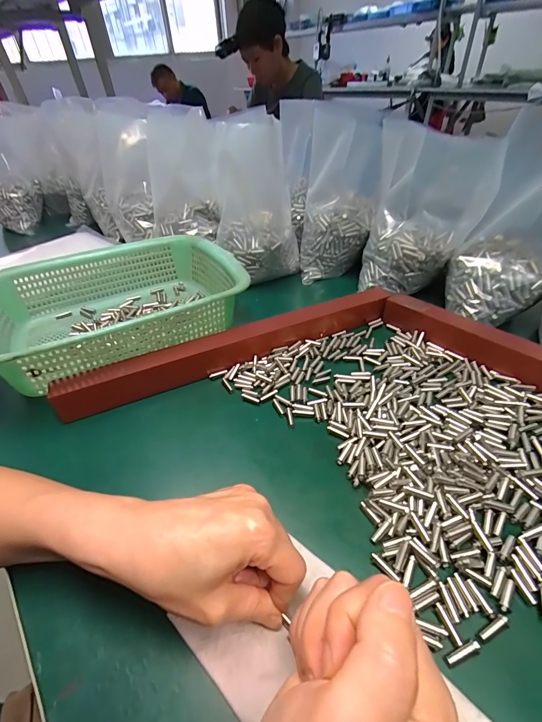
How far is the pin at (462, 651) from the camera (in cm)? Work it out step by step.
Endpoints: (445, 663), (479, 643)
Real span ≈ 2.2 cm
Span in pixels = √((479 - 445)² + (663 - 643)²) = 39 px
Focal length ≈ 330 px
Distance = focal length × real span / span in pixels = 330 × 2.2 / 39 = 18.6 cm
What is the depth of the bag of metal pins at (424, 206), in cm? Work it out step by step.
Endpoints: (437, 131), (410, 294)
Real span ≈ 21.9 cm
Span in pixels = √((437 - 410)² + (294 - 131)²) = 165 px
Distance = focal length × real span / span in pixels = 330 × 21.9 / 165 = 43.8 cm
